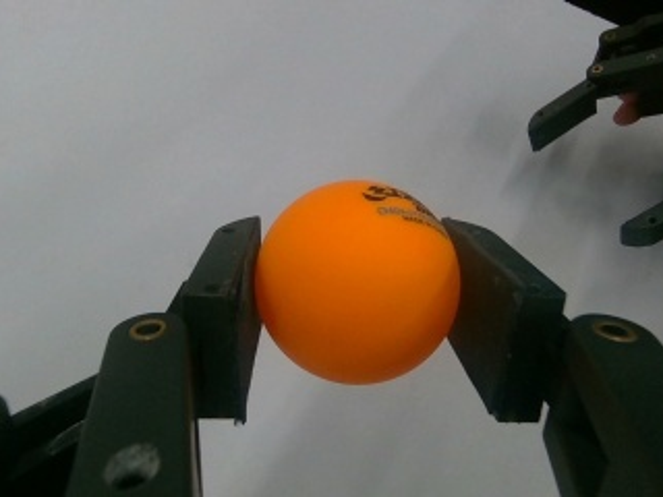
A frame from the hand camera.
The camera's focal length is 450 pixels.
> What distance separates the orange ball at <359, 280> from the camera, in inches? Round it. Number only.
3
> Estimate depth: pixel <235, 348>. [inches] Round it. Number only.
3
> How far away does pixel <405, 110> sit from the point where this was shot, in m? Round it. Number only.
0.30
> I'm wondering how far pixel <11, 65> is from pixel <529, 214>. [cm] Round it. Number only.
31
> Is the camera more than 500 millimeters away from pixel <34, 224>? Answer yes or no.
No.
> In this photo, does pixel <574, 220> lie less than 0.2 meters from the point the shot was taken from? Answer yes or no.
No.
